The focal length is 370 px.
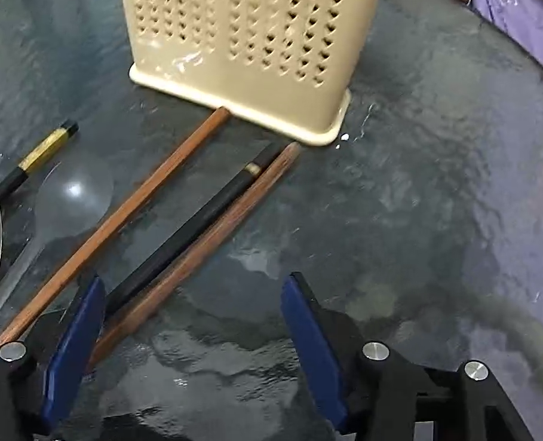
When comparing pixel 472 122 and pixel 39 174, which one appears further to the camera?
pixel 472 122

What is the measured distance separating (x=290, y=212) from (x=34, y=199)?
12.2cm

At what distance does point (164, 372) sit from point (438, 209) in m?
0.16

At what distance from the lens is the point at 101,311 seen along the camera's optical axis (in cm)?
10.4

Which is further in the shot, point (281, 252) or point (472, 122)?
point (472, 122)

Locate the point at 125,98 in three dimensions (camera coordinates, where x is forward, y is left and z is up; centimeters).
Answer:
(19.8, 8.6, 7.2)

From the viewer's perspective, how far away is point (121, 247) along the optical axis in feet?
0.48

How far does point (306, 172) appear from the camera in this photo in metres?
0.18

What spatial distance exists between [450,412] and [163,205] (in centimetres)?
13.9

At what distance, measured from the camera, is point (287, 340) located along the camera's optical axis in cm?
13.7

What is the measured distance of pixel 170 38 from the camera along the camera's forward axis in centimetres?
17.5

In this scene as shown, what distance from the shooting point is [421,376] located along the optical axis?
7.8 centimetres

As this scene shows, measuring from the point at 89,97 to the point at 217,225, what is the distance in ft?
0.41

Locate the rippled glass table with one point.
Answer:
(461, 186)

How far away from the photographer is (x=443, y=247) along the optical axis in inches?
6.86

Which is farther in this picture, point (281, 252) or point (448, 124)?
point (448, 124)

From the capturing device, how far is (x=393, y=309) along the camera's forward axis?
0.15m

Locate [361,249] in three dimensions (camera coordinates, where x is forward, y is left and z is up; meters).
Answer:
(0.166, -0.042, -0.014)
